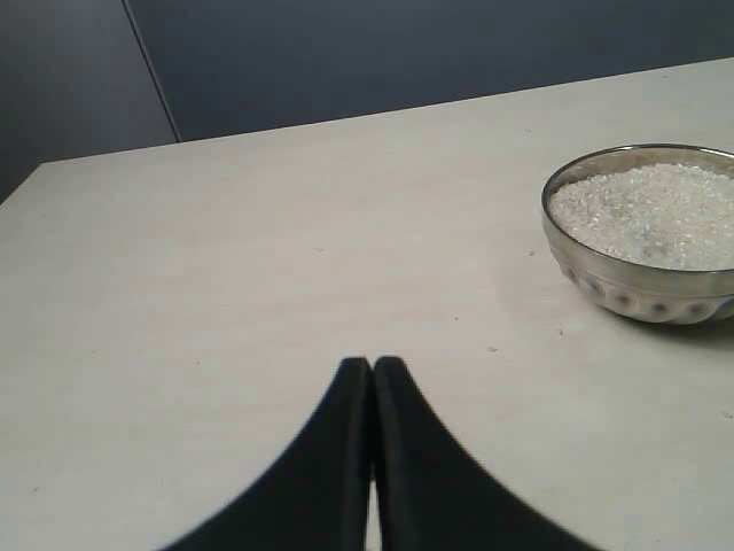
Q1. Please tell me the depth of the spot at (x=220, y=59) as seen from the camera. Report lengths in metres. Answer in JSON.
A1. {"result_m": 0.946}

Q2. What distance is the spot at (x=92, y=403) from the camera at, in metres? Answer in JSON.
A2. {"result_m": 0.360}

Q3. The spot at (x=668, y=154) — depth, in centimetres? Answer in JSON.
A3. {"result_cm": 37.8}

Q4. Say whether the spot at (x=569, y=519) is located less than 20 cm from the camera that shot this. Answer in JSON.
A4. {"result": false}

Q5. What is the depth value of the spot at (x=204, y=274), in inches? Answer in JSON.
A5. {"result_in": 17.9}

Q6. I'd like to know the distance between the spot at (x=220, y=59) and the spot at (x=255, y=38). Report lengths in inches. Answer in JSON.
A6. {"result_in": 2.8}

